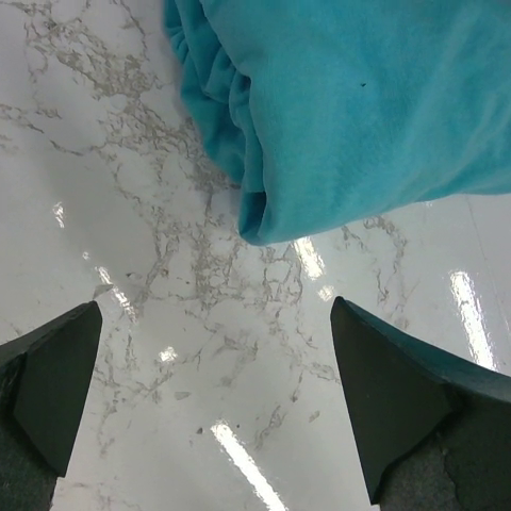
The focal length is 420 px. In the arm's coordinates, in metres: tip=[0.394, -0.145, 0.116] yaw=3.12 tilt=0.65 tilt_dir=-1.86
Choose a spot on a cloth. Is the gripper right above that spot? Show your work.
Cloth: pixel (347, 111)
Going straight down, the gripper lands at: (180, 245)
Offset right in the image ~ 0.070 m
Offset up in the image ~ 0.072 m
Image right, in the arm's axes = (cos(yaw), sin(yaw)) = (cos(3.12), sin(3.12)) = (-1.000, 0.022)
Image up, in the arm's axes = (-sin(yaw), cos(yaw)) = (-0.022, -1.000)
Move = offset right * image right + offset up * image up = 0.070 * (-1.000, 0.022) + 0.072 * (-0.022, -1.000) = (-0.072, -0.070) m
Target = tip + move = (0.394, -0.145) + (-0.072, -0.070) = (0.322, -0.215) m
Length of the move = sqrt((-0.072)**2 + (-0.070)**2) = 0.100 m
Lined up (within 0.02 m)? 0.100 >= 0.02, so no
